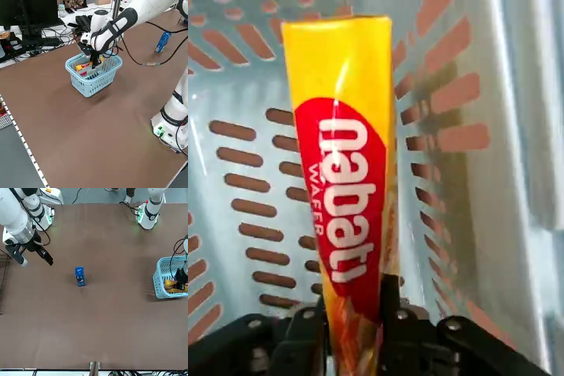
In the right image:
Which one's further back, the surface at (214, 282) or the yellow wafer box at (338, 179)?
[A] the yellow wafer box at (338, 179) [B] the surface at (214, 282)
B
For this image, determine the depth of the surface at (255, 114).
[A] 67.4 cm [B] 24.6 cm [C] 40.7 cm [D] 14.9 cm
B
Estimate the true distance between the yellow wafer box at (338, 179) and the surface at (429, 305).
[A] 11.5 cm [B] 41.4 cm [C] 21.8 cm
C
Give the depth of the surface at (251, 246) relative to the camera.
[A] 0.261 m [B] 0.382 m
A
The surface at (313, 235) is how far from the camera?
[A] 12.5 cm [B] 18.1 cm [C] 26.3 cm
C
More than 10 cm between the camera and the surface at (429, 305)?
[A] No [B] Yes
B
